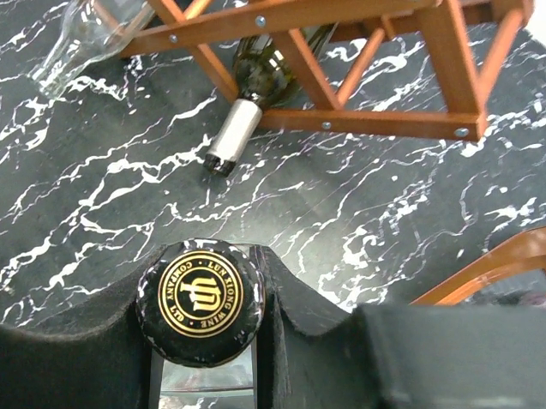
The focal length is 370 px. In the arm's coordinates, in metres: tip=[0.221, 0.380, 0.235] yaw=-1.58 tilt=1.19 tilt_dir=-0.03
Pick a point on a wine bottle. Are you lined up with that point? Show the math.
Wine bottle: pixel (201, 302)
Going straight down, the gripper lands at: (211, 298)
Gap right in the picture ≈ -0.004 m
Gap up in the picture ≈ -0.023 m
Picture right, in the arm's axes = (cos(yaw), sin(yaw)) = (cos(-1.58), sin(-1.58)) = (-0.009, -1.000)
Picture up, in the arm's axes = (-sin(yaw), cos(yaw)) = (1.000, -0.009)
Move = gap right × picture right + gap up × picture up = -0.004 × (-0.009, -1.000) + (-0.023) × (1.000, -0.009) = (-0.023, 0.004) m
Target = tip + move = (0.221, 0.380) + (-0.023, 0.004) = (0.198, 0.384) m
Distance to move = √((-0.023)² + 0.004²) = 0.023 m
Lined up (within 0.02 m)? 0.023 ≥ 0.02, so no
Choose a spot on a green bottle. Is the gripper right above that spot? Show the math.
Green bottle: pixel (233, 134)
Going straight down, the gripper lands at: (211, 298)
Gap right in the picture ≈ 0.019 m
Gap up in the picture ≈ 0.138 m
Picture right, in the arm's axes = (cos(yaw), sin(yaw)) = (cos(-1.58), sin(-1.58)) = (-0.009, -1.000)
Picture up, in the arm's axes = (-sin(yaw), cos(yaw)) = (1.000, -0.009)
Move = gap right × picture right + gap up × picture up = 0.019 × (-0.009, -1.000) + 0.138 × (1.000, -0.009) = (0.138, -0.020) m
Target = tip + move = (0.221, 0.380) + (0.138, -0.020) = (0.359, 0.360) m
Distance to move = √(0.138² + (-0.020)²) = 0.139 m
Lined up (within 0.02 m)? 0.139 ≥ 0.02, so no
